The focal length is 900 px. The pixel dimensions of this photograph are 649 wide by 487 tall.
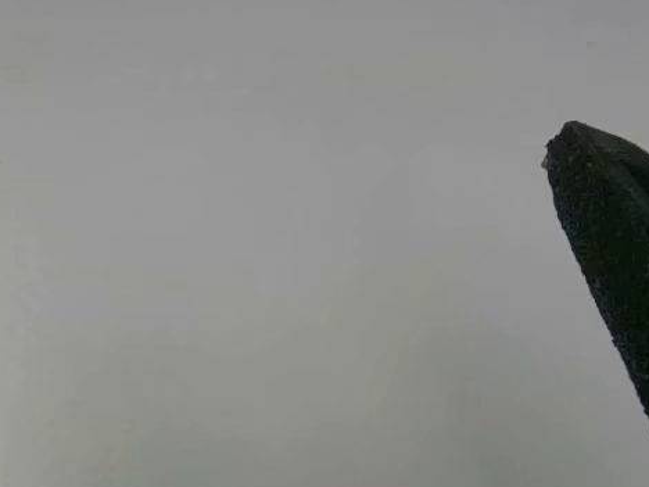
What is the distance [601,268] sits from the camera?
0.120 metres

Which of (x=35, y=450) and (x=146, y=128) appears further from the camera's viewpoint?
(x=146, y=128)

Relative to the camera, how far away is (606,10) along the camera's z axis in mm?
419

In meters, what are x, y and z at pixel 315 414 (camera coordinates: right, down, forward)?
(-0.004, 0.047, 0.255)

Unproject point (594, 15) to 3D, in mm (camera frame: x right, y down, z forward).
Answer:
(114, -100, 414)

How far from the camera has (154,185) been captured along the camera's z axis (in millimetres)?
310

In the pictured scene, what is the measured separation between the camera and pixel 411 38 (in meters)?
0.389

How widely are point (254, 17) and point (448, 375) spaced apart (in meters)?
0.193

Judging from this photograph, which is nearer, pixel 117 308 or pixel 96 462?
pixel 96 462

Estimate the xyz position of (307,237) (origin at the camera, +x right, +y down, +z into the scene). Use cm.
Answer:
(-0.7, -0.2, 30.0)

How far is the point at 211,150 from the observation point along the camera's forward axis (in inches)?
12.78

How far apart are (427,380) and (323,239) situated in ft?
0.195

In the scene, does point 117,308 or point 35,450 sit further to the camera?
point 117,308

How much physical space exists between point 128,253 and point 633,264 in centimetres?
20.0

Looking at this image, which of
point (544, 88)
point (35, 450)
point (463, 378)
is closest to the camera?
point (35, 450)

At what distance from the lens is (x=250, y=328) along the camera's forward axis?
271 millimetres

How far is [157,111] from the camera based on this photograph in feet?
1.105

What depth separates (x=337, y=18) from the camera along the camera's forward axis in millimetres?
394

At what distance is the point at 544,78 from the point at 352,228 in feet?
0.400

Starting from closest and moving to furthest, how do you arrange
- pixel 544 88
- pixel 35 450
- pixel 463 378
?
pixel 35 450, pixel 463 378, pixel 544 88

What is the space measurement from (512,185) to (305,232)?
0.078 metres

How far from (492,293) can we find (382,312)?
0.036m

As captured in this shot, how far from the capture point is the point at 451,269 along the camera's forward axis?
0.298 meters
